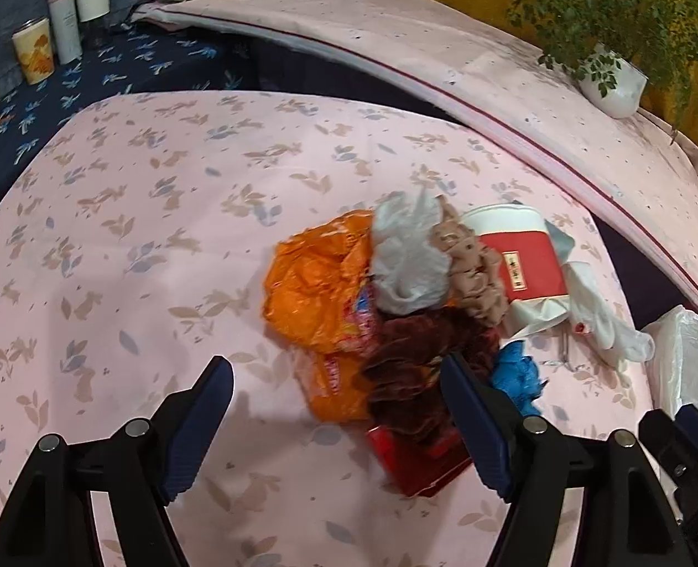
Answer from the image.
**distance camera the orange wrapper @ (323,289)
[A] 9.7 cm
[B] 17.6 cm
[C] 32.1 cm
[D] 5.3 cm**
B

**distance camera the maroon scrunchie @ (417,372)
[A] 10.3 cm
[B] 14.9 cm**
B

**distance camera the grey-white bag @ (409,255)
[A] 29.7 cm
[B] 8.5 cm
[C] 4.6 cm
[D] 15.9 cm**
D

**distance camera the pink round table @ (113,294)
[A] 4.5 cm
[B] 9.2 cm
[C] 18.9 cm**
C

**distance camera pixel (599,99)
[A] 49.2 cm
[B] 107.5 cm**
A

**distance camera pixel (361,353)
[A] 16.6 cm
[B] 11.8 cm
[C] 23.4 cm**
A

